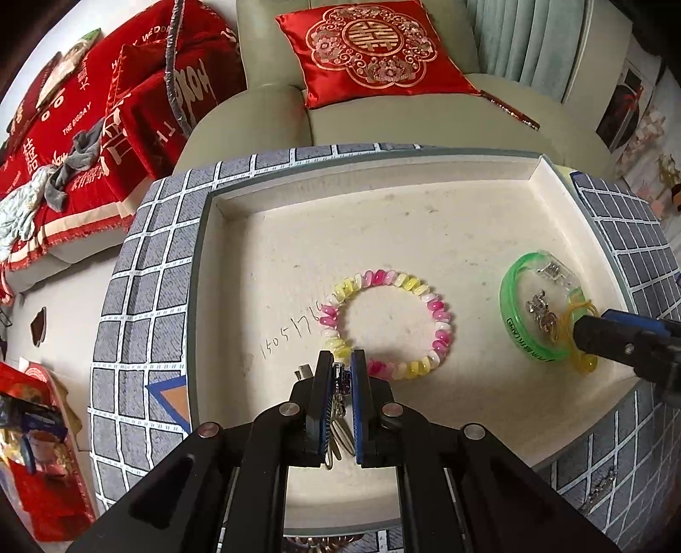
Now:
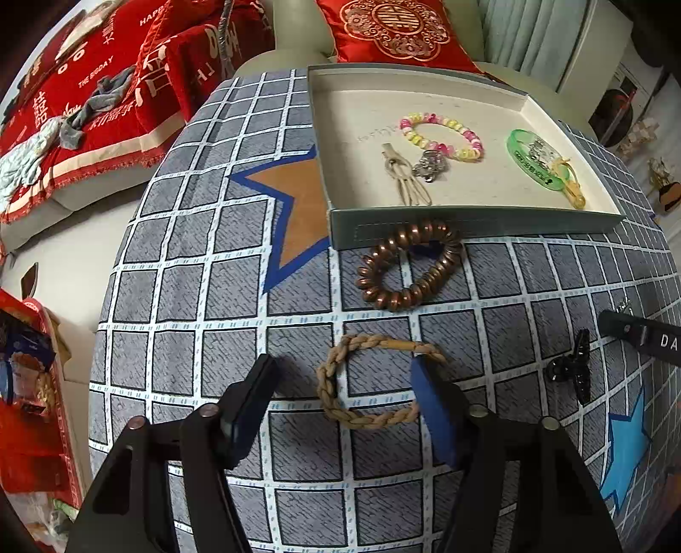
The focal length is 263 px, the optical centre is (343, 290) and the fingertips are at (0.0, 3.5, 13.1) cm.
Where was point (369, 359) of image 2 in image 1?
out of view
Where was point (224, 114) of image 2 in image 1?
[143, 258]
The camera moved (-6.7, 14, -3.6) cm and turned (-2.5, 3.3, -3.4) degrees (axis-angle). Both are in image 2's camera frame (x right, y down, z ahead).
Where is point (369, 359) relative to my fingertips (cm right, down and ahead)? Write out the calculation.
Same point in image 1: out of view, so can't triangulate
Depth by eye ≈ 12.5 cm
Right of the camera = (x − centre x) × depth / focal length = (369 − 343) × 12.5 / 263 = 1.2 cm
Down from the camera = (y − centre y) × depth / focal length = (359 − 290) × 12.5 / 263 = 3.3 cm
From the fingertips = (right, down, depth) − fingertips = (1.2, 3.3, 12.5) − (0.0, 3.5, 13.1) = (1.2, -0.2, -0.6) cm
Is that point where the fingertips would close? yes
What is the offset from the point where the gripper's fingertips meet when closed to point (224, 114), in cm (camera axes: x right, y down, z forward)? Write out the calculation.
Same point in image 1: (143, 258)
Lens distortion: too large to triangulate
Depth by eye ≈ 21.3 cm
Right of the camera ≈ -12.7 cm
Down from the camera ≈ -18.9 cm
From the fingertips = (right, down, depth) − fingertips = (-12.7, -18.9, 21.3) − (0.0, 3.5, 13.1) = (-12.7, -22.4, 8.2) cm
Is that point where the fingertips would close? no
